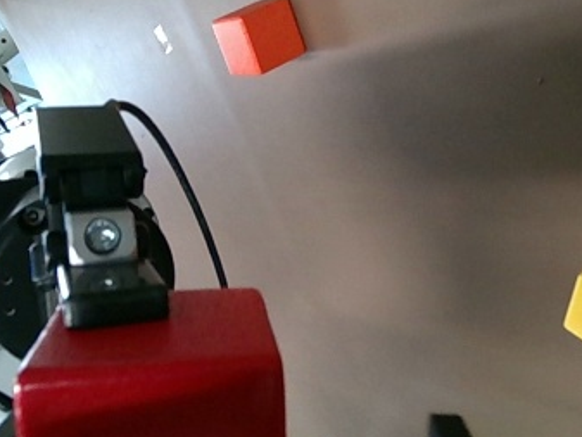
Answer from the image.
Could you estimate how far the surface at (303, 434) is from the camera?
About 108.7 cm

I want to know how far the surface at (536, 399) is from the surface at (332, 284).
About 25.2 cm

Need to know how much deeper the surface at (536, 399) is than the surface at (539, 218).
About 10.4 cm

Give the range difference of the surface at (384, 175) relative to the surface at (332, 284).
About -17.8 cm

